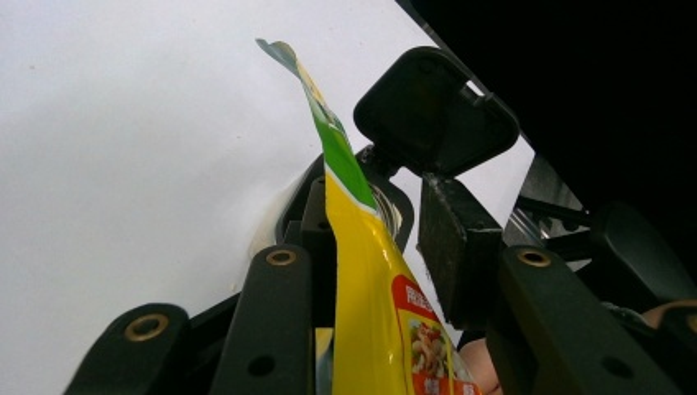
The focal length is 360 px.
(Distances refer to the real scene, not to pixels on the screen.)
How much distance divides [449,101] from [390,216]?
0.077 metres

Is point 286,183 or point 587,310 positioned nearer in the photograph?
point 587,310

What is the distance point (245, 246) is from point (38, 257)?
0.115 metres

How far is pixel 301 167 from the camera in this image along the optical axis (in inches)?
11.61

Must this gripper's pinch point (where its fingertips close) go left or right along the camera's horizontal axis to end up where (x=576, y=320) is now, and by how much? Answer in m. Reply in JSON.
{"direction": "right", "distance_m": 0.028}

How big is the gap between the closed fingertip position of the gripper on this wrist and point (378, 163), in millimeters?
117

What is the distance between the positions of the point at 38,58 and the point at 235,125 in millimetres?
127

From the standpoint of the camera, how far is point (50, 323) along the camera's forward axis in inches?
7.63

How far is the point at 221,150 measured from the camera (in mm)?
266

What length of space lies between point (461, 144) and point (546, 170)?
149.7cm

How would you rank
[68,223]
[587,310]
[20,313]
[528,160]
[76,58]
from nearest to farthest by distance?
[587,310] → [20,313] → [68,223] → [76,58] → [528,160]

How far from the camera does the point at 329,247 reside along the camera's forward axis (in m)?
0.086

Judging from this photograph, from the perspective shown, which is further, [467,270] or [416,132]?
[416,132]

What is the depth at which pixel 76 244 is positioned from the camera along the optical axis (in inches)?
8.24

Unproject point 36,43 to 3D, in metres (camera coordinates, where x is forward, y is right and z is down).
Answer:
(0.230, -0.202, -0.100)

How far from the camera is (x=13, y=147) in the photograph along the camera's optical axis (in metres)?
0.209

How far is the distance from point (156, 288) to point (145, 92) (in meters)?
0.137

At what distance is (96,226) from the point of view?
217 mm

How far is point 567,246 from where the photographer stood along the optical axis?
1.397m

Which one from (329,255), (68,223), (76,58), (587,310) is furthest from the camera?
(76,58)

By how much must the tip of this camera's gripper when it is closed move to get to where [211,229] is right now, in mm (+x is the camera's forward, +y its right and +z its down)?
(136, -105, 20)

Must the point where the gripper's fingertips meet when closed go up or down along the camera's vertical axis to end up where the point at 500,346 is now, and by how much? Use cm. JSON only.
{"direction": "down", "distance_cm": 3.0}

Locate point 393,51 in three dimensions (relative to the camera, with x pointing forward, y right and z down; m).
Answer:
(0.386, 0.049, -0.158)

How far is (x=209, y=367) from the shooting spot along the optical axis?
0.211 ft

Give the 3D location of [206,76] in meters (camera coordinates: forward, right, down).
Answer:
(0.278, -0.111, -0.095)

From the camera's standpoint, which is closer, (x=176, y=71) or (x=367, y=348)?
(x=367, y=348)

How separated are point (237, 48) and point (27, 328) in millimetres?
236
